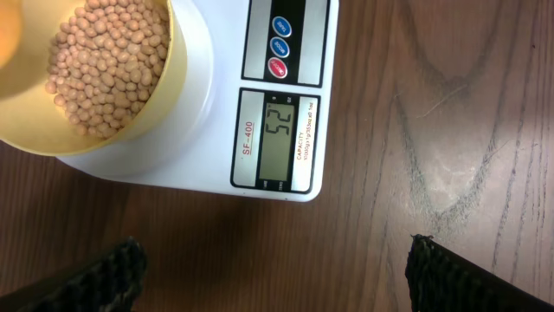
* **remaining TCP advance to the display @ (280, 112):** 11.9 centimetres
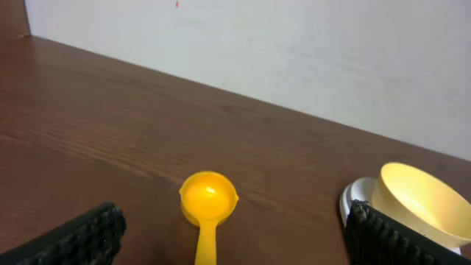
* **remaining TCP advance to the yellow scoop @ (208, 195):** 16.8 centimetres
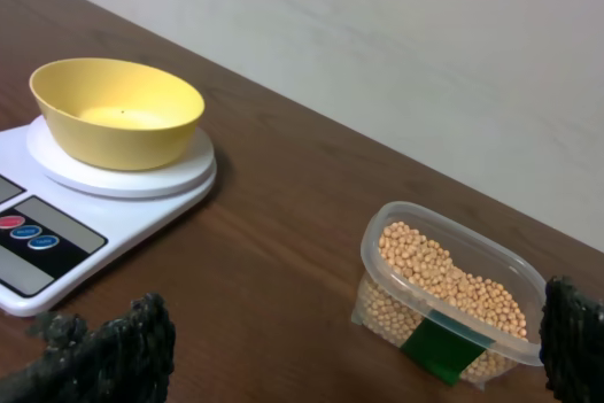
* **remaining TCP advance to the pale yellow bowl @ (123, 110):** 26.8 centimetres
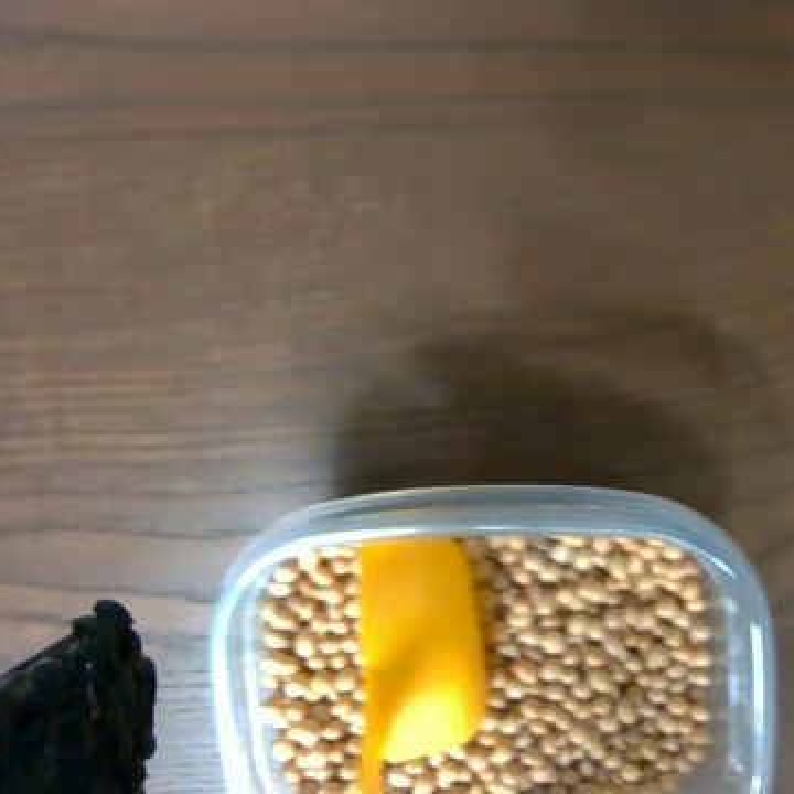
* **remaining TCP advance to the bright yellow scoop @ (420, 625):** 8.0 centimetres
